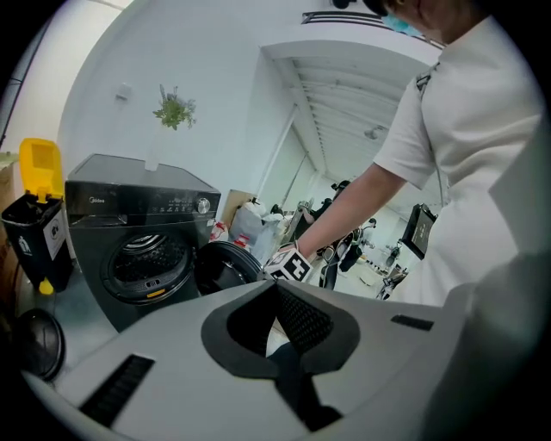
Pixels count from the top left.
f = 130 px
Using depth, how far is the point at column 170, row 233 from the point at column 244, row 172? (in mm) My estimate is 1345mm.
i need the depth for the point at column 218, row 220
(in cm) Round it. About 162cm from the camera.
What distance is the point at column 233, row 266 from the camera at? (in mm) It's about 485mm away.
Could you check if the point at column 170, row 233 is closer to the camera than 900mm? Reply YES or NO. YES
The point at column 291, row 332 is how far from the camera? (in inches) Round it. I'd estimate 3in.
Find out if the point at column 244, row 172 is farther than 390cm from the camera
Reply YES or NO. NO
